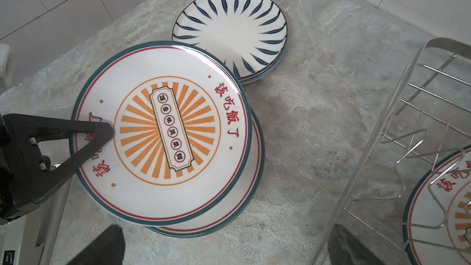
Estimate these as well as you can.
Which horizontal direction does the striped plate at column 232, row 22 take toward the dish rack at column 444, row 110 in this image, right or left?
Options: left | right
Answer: right
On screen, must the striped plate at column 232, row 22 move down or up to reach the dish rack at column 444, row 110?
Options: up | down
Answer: down
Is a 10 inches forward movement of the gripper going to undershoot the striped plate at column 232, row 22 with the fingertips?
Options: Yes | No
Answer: Yes
